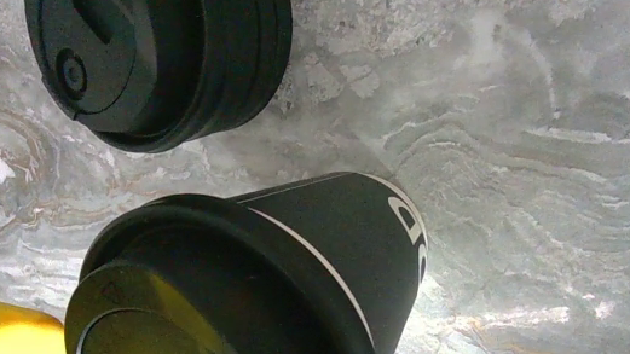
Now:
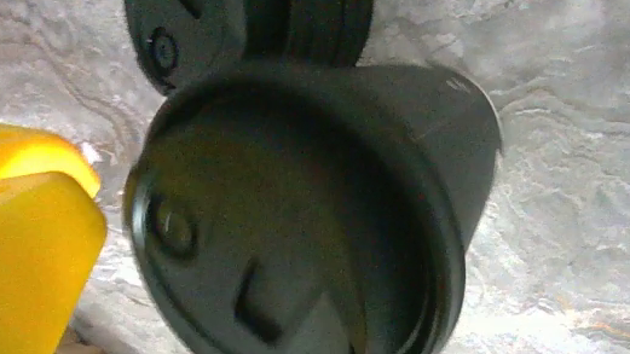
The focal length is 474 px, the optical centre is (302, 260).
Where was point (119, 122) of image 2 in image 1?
[33, 137]
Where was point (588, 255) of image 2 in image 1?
[497, 280]
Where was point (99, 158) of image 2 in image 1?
[12, 173]
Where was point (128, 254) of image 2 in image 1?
[48, 274]
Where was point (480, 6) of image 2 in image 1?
[393, 41]
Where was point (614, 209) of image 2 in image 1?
[519, 238]
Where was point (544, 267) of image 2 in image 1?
[459, 291]
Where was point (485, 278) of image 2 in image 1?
hidden
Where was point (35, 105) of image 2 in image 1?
out of view
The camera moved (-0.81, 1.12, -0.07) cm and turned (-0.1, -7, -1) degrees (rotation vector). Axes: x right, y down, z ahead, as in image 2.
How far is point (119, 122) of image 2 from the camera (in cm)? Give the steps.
Match in image 1: (33, 137)
Lens distortion: small
Corrected for the turn = (33, 137) rotated by (0.1, 7, 1) degrees = (107, 139)
Parallax in y = 139 − 122 = 17 px
Pixels from centre = 139 − 260 = -121 px
Depth = (focal length × move down − pixels from centre × move ahead) / parallax = (474 × 1.12 − (-121) × (-0.07)) / 17 = (530.88 − 8.47) / 17 = 522.41 / 17 = 30.7 cm
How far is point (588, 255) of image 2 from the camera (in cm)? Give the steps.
Match in image 1: (497, 280)
Lens distortion: small
Corrected for the turn = (497, 280) rotated by (0.1, 7, 1) degrees = (568, 284)
Parallax in y = 284 − 255 = 29 px
Pixels from centre = 284 − 260 = 24 px
Depth = (focal length × move down − pixels from centre × move ahead) / parallax = (474 × 1.12 − 24 × (-0.07)) / 29 = (530.88 − (-1.68)) / 29 = 532.56 / 29 = 18.4 cm
